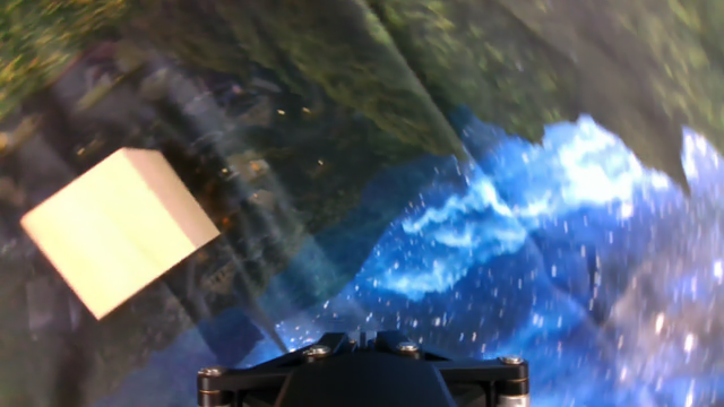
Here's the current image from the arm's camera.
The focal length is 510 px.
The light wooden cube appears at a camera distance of 9.4 inches.
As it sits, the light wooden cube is 2.2 inches tall.
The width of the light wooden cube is 2.9 inches.
